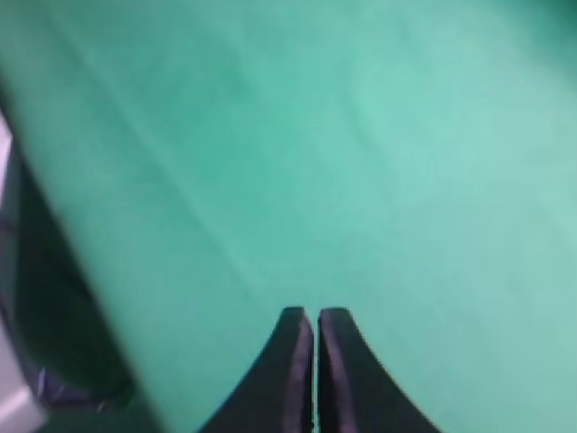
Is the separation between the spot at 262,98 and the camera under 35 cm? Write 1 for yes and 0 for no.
0
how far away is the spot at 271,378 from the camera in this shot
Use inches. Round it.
About 3 in
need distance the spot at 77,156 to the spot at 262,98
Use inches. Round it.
About 6 in
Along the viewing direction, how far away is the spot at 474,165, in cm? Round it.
About 39 cm
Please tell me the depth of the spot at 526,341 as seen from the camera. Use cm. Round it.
About 33 cm
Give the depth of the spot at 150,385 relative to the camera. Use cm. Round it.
About 35 cm
